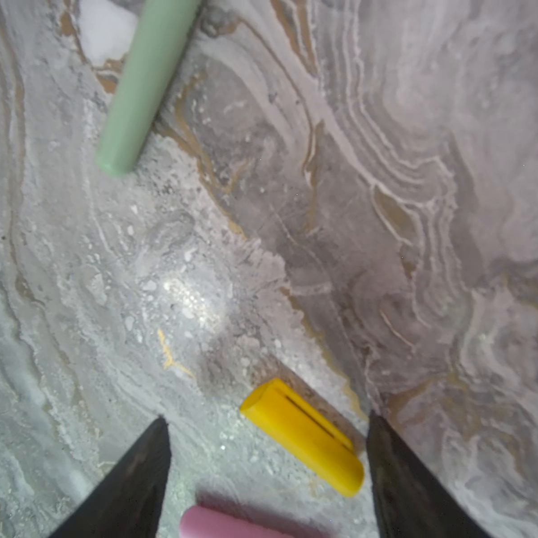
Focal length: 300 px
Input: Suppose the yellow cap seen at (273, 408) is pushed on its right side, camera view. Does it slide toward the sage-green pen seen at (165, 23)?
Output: Yes.
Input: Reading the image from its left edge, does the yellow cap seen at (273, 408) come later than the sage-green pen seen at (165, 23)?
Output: Yes.
